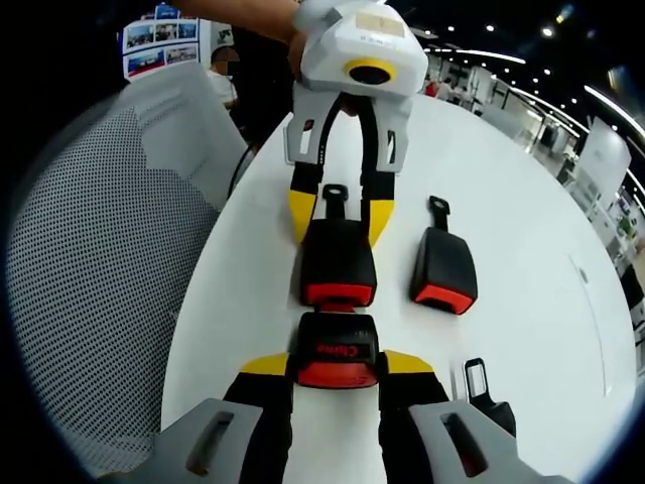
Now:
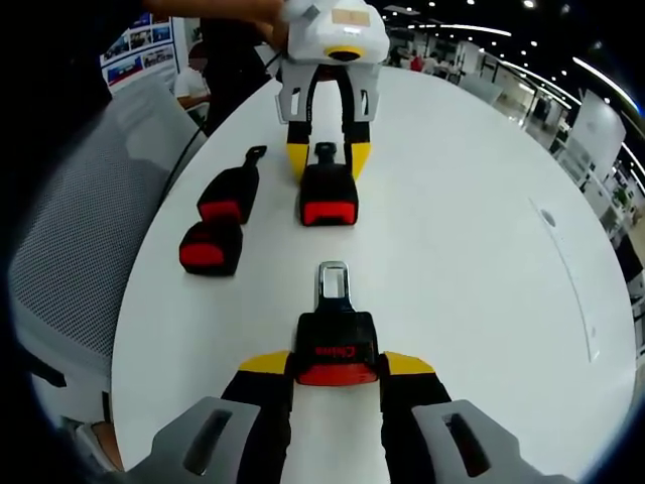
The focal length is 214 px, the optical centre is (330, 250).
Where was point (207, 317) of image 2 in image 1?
[328, 434]
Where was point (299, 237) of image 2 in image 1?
[427, 327]
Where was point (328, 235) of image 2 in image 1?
[452, 323]
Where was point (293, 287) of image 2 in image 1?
hidden
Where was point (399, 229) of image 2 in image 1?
[502, 310]
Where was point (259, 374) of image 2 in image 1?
on the gripper
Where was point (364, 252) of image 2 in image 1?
[482, 340]
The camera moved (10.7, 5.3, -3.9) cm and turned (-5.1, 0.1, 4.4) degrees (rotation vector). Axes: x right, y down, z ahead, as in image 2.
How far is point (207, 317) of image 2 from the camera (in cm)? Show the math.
In image 1: (328, 434)
Lens distortion: too large to triangulate
Depth by eye ~ 14.7 cm
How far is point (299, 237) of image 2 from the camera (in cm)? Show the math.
In image 1: (427, 327)
Lens distortion: too large to triangulate
Depth by eye ~ 19.2 cm
